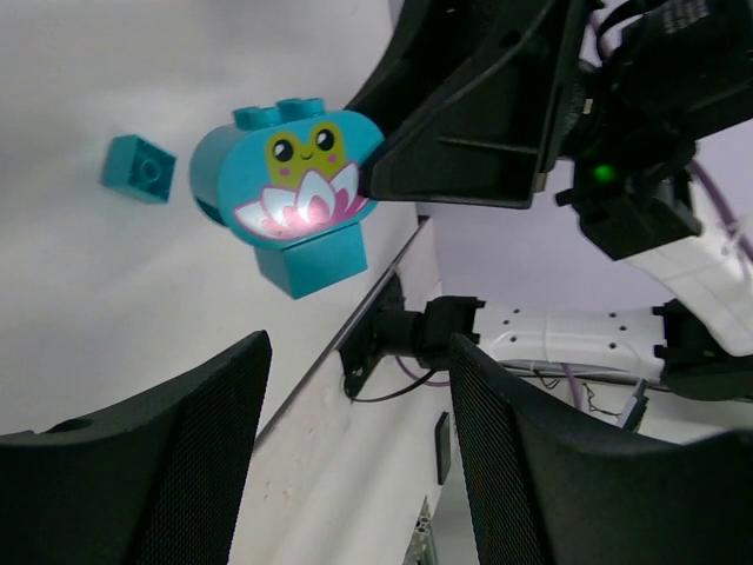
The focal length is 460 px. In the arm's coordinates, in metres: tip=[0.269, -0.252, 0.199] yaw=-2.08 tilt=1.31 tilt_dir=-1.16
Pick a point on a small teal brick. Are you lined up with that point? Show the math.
Small teal brick: pixel (139, 170)
Going straight down, the gripper lands at: (12, 315)
Error right in the picture ≈ 0.054 m
Error up in the picture ≈ 0.083 m
Picture right, in the arm's axes = (cos(yaw), sin(yaw)) = (cos(-2.08), sin(-2.08)) = (-0.487, -0.873)
Picture up, in the arm's axes = (-sin(yaw), cos(yaw)) = (0.873, -0.487)
Move = error right × picture right + error up × picture up = 0.054 × (-0.487, -0.873) + 0.083 × (0.873, -0.487) = (0.046, -0.088) m
Goal = tip + move = (0.269, -0.252) + (0.046, -0.088) = (0.315, -0.340) m
Distance to move = √(0.046² + (-0.088)²) = 0.099 m
Lined up (within 0.02 m)? 0.099 ≥ 0.02, so no
